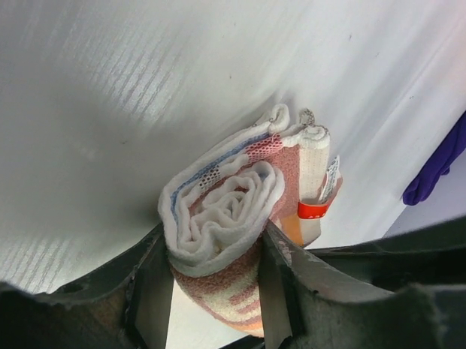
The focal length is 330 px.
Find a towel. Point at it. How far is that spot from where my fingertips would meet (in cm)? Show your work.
Where the fingertips would meet: at (214, 221), depth ~ 14.9 cm
Towel: at (261, 179), depth ~ 13.6 cm
Ahead = object depth - fingertip depth = 13.6 - 14.9 = -1.3 cm
Right of the fingertips ~ 2.0 cm
Down from the fingertips ~ -1.9 cm
Total distance = sqrt(ahead**2 + right**2 + down**2) = sqrt((-1.3)**2 + 2.0**2 + (-1.9)**2) = 3.0 cm
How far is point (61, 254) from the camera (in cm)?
11.5
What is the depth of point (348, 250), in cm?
21.7
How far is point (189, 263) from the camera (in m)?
0.117
